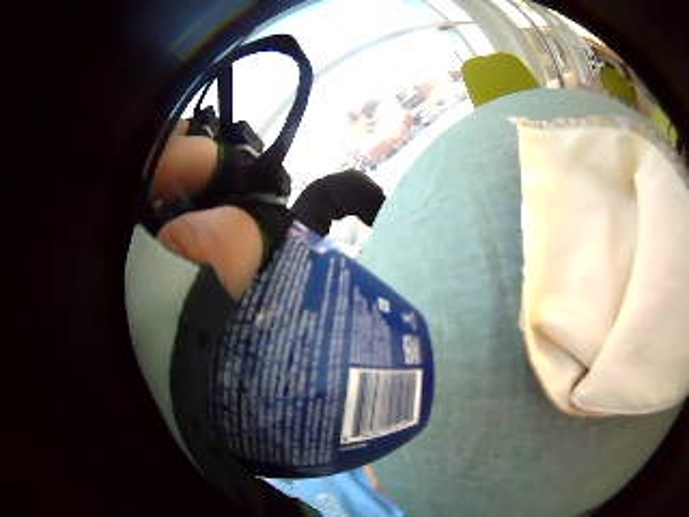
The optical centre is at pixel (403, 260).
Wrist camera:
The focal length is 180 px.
<question>Camera-to-point (526, 162) range? Reply in plain English.</question>
<answer>About 11.4 cm.</answer>
<question>distance camera point (524, 154)
Reply in plain English.</question>
<answer>I'd say 11.6 cm.</answer>
<question>Estimate the camera's range to point (442, 360). Reply in plain English.</question>
<answer>It's roughly 12.9 cm from the lens.</answer>
